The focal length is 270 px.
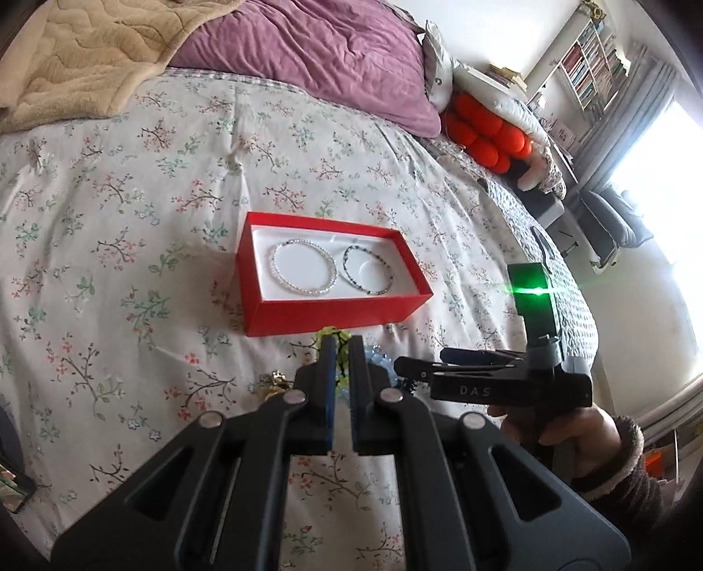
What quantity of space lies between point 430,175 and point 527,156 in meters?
0.707

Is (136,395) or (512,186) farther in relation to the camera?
(512,186)

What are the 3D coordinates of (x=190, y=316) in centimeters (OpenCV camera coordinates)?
(-12.3, 3.2, 19.6)

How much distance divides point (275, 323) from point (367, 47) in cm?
77.3

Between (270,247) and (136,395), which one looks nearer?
(136,395)

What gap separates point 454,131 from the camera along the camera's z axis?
0.853m

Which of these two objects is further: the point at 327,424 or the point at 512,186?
the point at 512,186

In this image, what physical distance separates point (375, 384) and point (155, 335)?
179mm

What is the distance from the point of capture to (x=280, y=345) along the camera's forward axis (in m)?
0.229

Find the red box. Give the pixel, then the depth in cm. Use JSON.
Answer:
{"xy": [334, 303], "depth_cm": 21.2}

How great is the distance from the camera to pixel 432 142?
755mm

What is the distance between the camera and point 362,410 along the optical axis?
7.4 cm

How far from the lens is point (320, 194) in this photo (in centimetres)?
36.4

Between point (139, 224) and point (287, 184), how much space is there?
7.84 inches

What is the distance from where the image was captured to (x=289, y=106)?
0.408 m

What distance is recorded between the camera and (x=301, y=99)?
0.444 m

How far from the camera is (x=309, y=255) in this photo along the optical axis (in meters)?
0.254

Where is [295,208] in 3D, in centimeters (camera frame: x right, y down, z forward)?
(-5.6, -8.6, 33.0)
